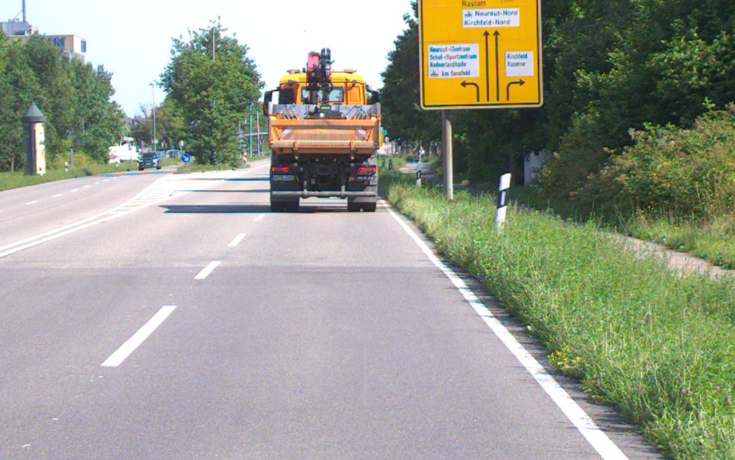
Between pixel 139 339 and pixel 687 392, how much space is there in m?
7.07

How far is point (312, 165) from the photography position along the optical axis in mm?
52436

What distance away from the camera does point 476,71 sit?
2399 inches

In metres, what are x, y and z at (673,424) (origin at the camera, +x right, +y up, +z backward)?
(1.59, -1.00, -12.05)

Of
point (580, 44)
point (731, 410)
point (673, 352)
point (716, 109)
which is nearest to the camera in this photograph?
point (731, 410)

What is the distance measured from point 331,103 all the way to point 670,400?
4368 centimetres

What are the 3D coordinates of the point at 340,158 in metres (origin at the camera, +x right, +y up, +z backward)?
(-0.61, 1.61, -52.42)

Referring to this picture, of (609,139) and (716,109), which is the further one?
(609,139)

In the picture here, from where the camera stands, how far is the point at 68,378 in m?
15.3

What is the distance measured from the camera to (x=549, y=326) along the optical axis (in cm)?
1915

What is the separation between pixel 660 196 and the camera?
4331 cm

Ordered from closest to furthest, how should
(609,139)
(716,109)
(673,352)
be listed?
1. (673,352)
2. (716,109)
3. (609,139)

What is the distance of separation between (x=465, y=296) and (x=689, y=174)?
19556 mm

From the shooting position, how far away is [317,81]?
187ft

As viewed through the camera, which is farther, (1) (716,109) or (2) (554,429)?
(1) (716,109)

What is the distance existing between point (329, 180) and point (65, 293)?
28.6m

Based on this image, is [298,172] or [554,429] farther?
[298,172]

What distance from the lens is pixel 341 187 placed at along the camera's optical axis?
5353 centimetres

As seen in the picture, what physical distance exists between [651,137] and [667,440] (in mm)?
39332

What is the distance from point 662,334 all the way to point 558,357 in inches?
73.9

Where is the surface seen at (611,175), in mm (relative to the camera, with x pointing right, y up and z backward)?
(5232, 1155, -49511)

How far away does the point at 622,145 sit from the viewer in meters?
51.6

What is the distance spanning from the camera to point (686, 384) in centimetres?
1223
